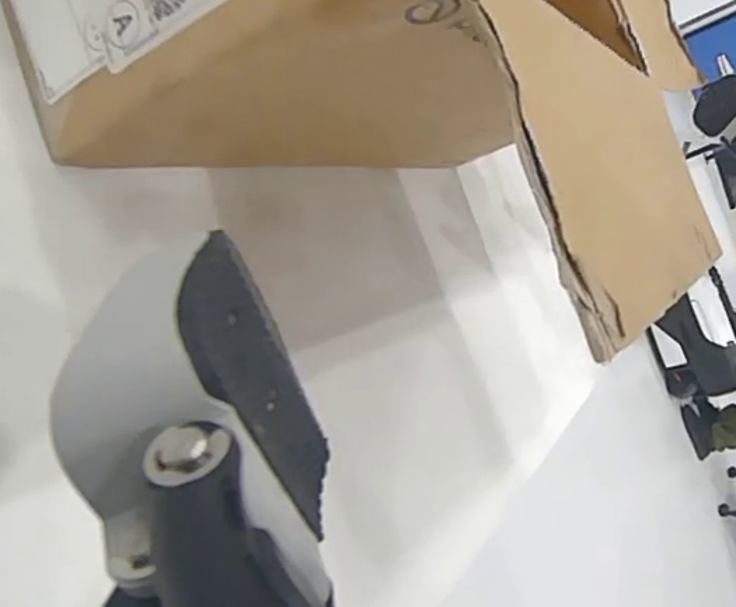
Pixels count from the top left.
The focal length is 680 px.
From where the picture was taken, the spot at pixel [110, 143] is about 26 centimetres away.
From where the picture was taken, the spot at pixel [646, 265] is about 22 centimetres away.
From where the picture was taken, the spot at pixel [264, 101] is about 26 centimetres away.
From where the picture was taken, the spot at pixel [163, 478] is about 8 centimetres away.
